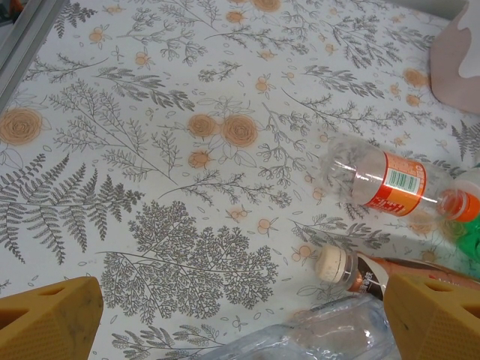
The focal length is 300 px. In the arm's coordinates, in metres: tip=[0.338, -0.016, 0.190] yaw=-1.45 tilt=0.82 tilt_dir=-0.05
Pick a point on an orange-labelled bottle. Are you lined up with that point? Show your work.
Orange-labelled bottle: pixel (382, 184)
Spot straight below the gripper: (206, 292)
Offset right in the picture ~ 0.153 m
Offset up in the picture ~ 0.090 m
Picture right, in the arm's axes = (cos(yaw), sin(yaw)) = (cos(-1.45), sin(-1.45)) = (0.121, -0.993)
Picture up, in the arm's axes = (-sin(yaw), cos(yaw)) = (0.993, 0.121)
Move = offset right * picture right + offset up * picture up = 0.153 * (0.121, -0.993) + 0.090 * (0.993, 0.121) = (0.108, -0.141) m
Target = tip + move = (0.338, -0.016) + (0.108, -0.141) = (0.446, -0.157) m
Length of the move = sqrt(0.108**2 + (-0.141)**2) = 0.178 m
Lined up (within 0.02 m)? 0.178 >= 0.02, so no
